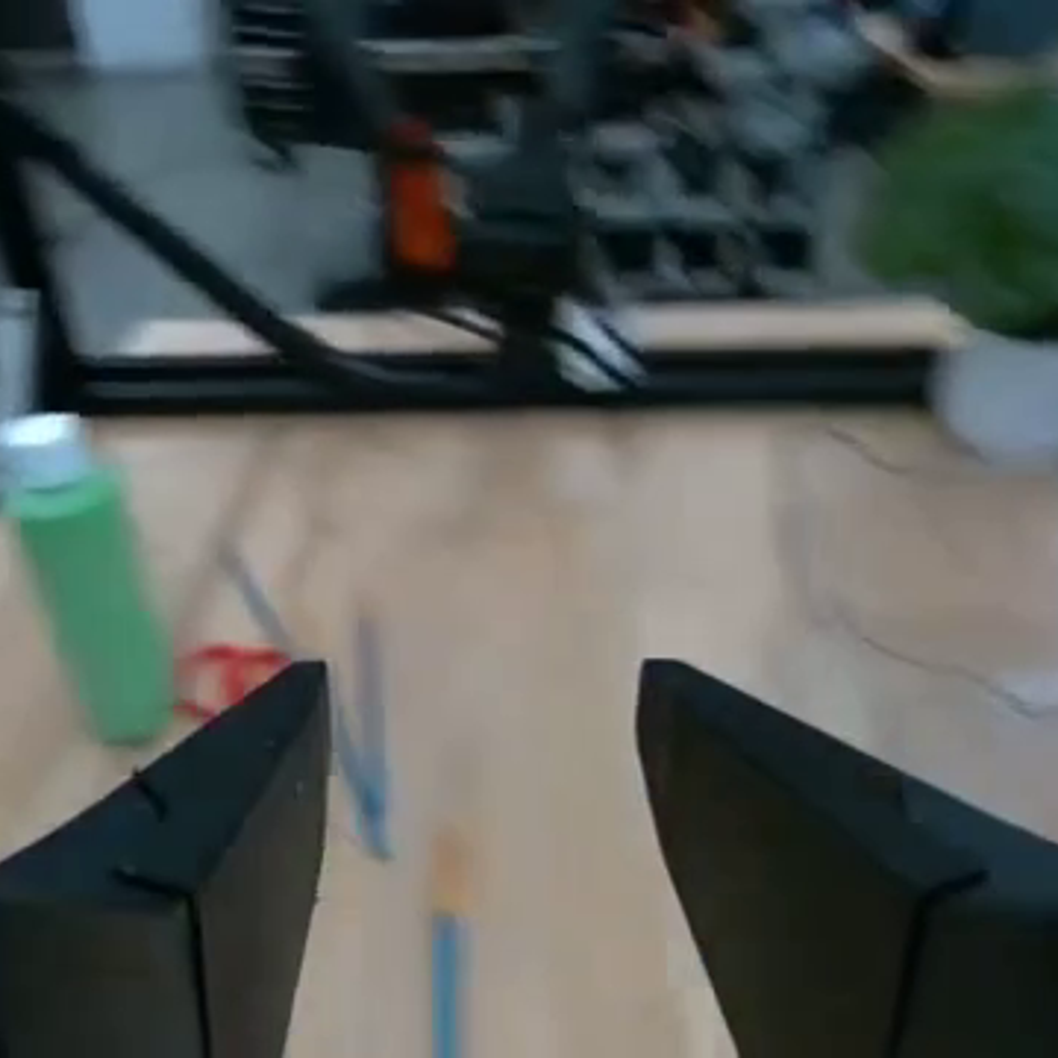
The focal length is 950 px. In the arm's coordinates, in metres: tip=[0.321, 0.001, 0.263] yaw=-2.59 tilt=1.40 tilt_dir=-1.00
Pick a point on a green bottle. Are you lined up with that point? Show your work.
Green bottle: pixel (63, 501)
Where the gripper would land, going straight down: below the image
Gap right in the image ≈ -0.154 m
Gap up in the image ≈ 0.259 m
Image right, in the arm's axes = (cos(yaw), sin(yaw)) = (cos(-2.59), sin(-2.59)) = (-0.852, -0.524)
Image up, in the arm's axes = (-sin(yaw), cos(yaw)) = (0.524, -0.852)
Move = gap right × image right + gap up × image up = -0.154 × (-0.852, -0.524) + 0.259 × (0.524, -0.852) = (0.267, -0.140) m
Target = tip + move = (0.321, 0.001) + (0.267, -0.140) = (0.588, -0.139) m
Distance to move = √(0.267² + (-0.140)²) = 0.301 m
Lined up (within 0.02 m)? 0.301 ≥ 0.02, so no
